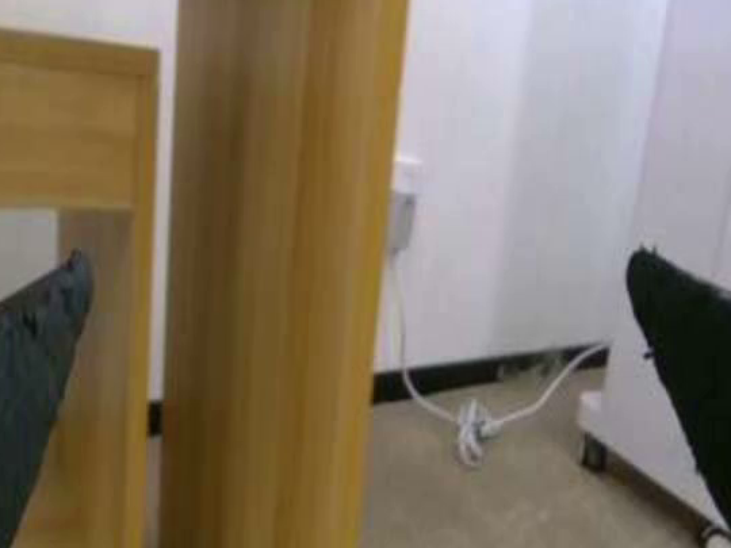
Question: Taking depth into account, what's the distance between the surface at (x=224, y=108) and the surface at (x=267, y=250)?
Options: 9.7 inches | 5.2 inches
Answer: 5.2 inches

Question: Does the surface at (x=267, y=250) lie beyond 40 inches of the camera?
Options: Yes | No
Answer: No

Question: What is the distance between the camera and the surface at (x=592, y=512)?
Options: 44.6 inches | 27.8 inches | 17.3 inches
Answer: 44.6 inches

